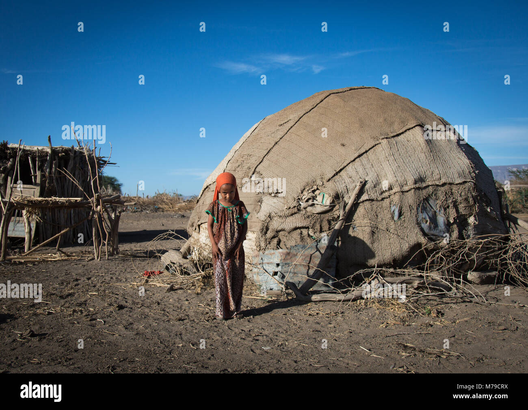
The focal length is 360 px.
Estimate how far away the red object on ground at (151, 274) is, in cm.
654.1
